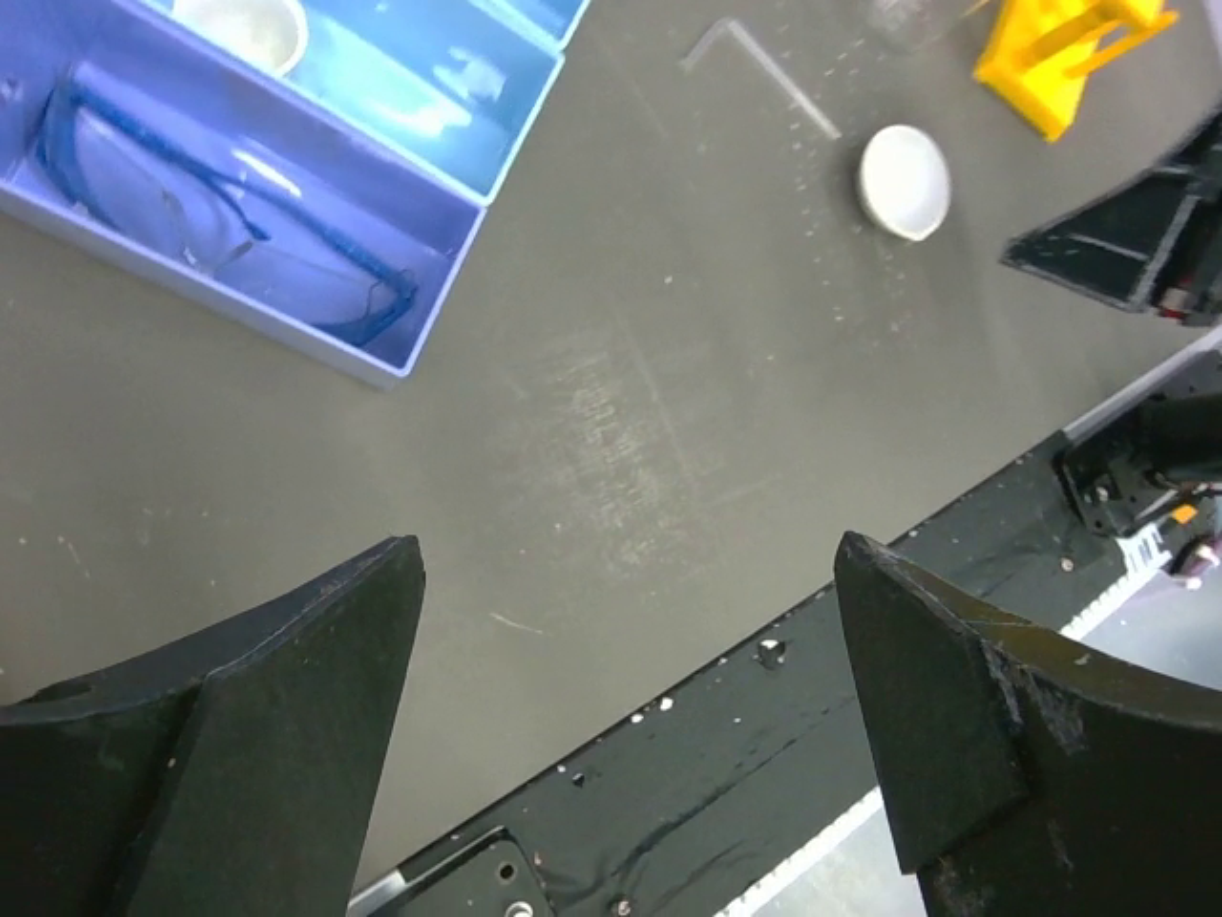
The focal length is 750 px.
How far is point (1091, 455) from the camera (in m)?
0.499
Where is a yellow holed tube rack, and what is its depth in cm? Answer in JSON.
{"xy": [1037, 62], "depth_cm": 47.6}
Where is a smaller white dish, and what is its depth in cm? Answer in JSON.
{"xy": [902, 176], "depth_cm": 44.1}
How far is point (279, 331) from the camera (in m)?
0.302
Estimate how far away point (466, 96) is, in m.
0.337
